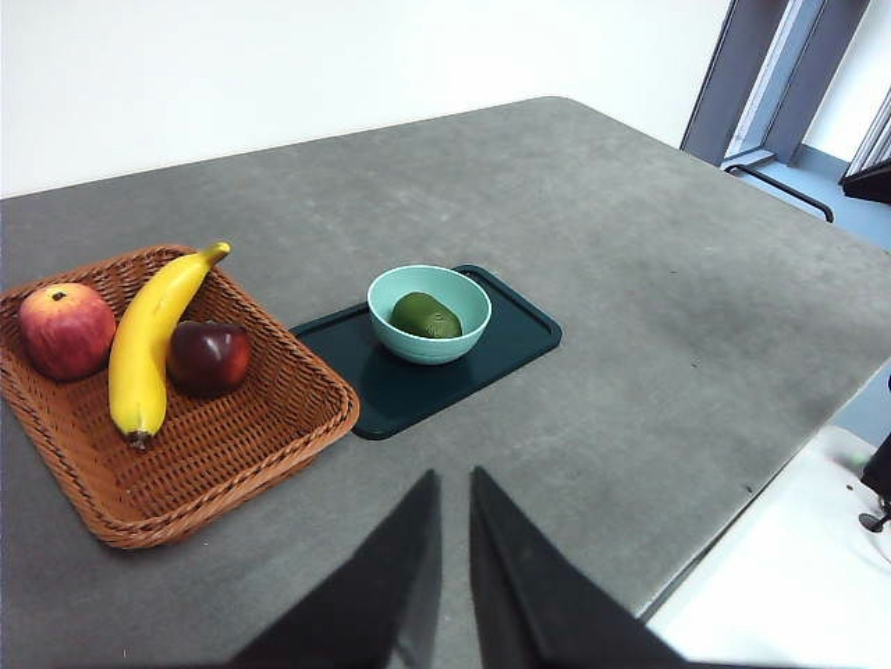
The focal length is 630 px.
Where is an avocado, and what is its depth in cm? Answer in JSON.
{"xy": [425, 317], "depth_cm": 62.1}
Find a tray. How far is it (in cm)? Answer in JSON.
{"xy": [501, 340], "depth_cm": 67.4}
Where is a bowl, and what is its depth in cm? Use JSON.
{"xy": [396, 287], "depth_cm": 64.8}
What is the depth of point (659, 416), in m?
0.622
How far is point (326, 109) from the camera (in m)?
0.972
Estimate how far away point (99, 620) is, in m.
0.400
